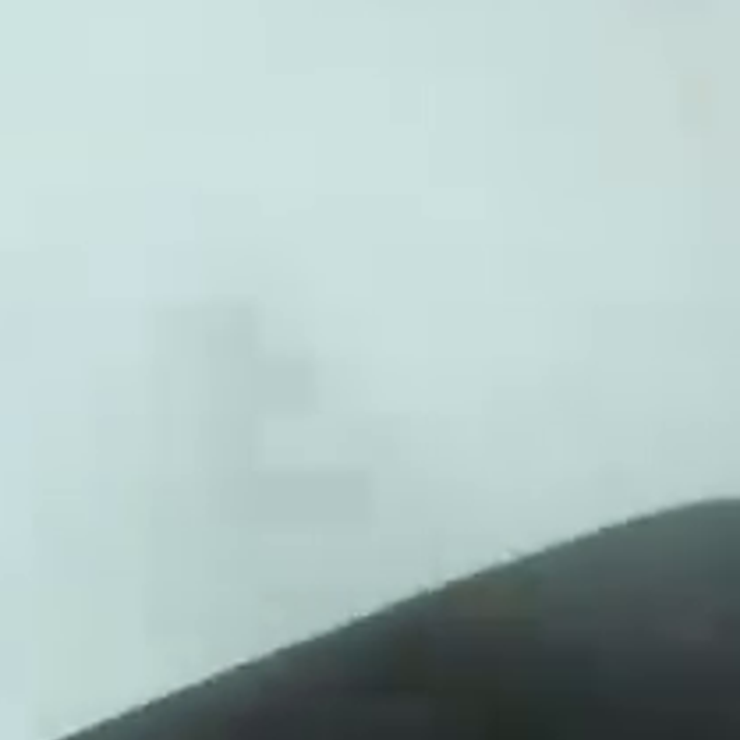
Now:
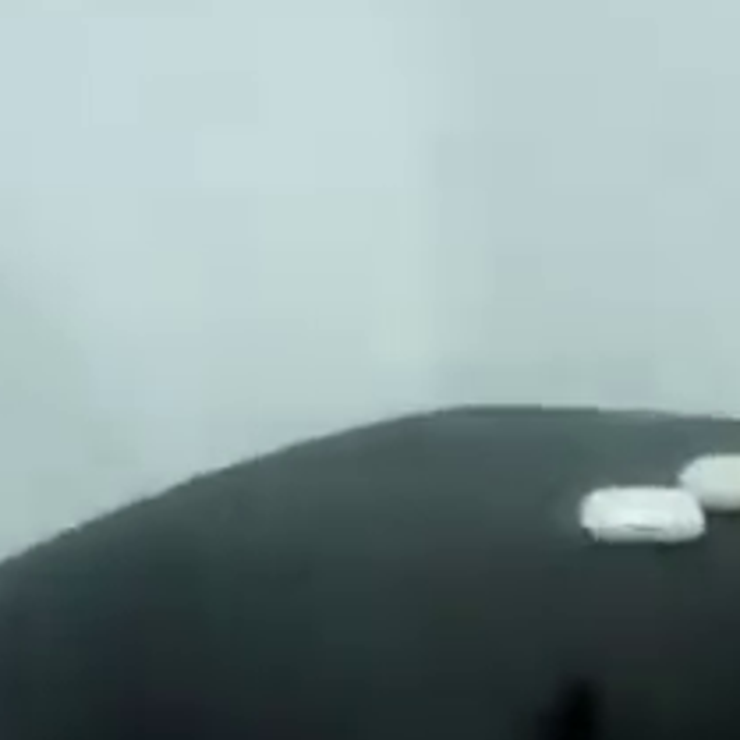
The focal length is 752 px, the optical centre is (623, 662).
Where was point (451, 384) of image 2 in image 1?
[736, 471]
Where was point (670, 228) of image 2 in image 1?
out of view
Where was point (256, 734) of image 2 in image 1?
out of view
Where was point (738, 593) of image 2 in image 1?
out of view
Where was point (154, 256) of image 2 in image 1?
[447, 348]
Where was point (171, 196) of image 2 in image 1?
[458, 290]
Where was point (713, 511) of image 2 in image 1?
out of view
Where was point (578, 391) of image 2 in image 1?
out of view
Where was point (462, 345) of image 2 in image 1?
out of view
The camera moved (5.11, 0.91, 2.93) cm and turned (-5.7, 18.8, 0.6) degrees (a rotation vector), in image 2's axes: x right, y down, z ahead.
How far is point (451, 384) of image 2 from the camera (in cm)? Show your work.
Match in image 1: (736, 471)
Lens distortion: too large to triangulate
Estimated depth: about 86.7 cm
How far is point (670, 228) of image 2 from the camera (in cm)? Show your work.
Match in image 1: out of view, so can't triangulate
Estimated depth: about 67.7 cm
